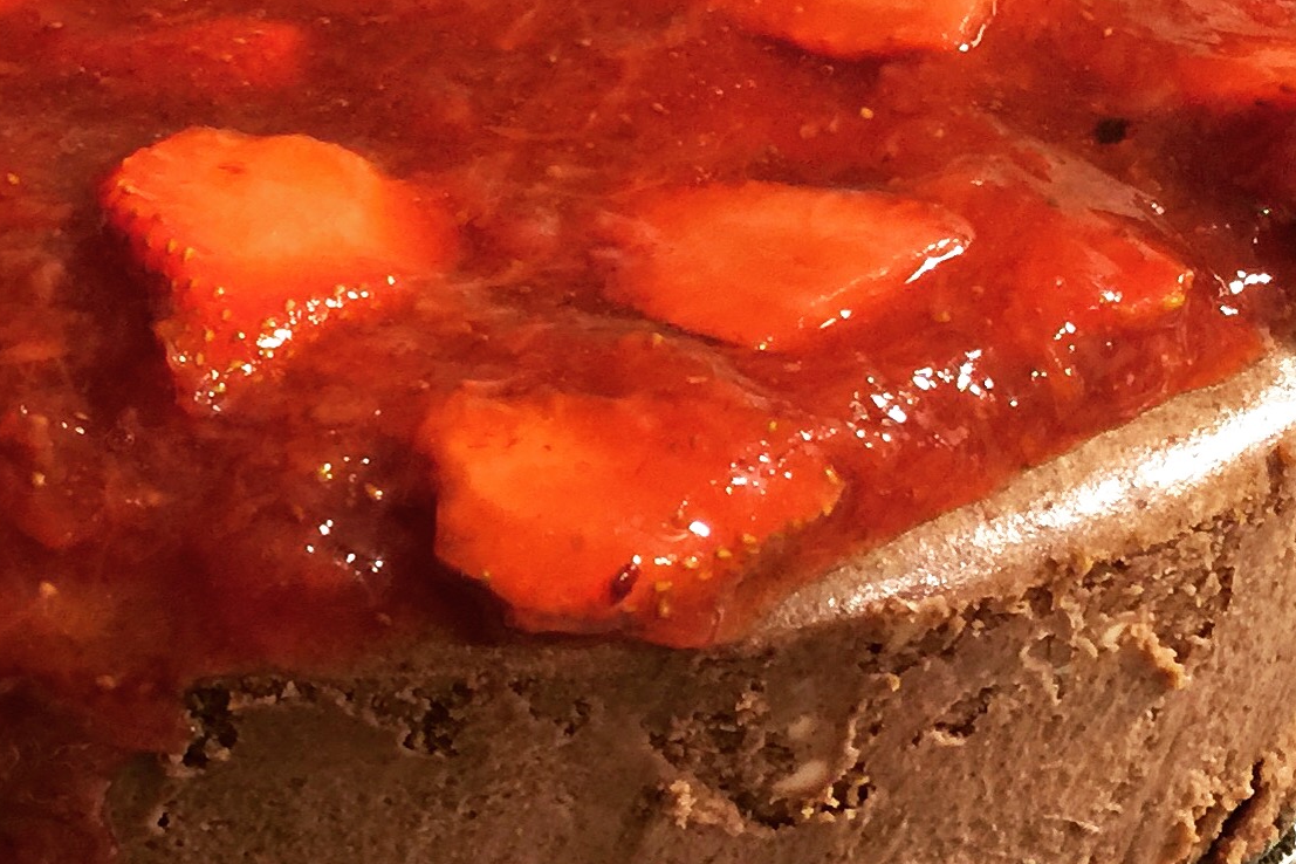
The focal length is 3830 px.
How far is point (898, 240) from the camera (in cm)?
35.8
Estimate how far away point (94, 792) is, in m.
0.35
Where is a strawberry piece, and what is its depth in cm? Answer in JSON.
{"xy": [617, 501], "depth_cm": 32.8}
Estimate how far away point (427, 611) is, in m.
0.34
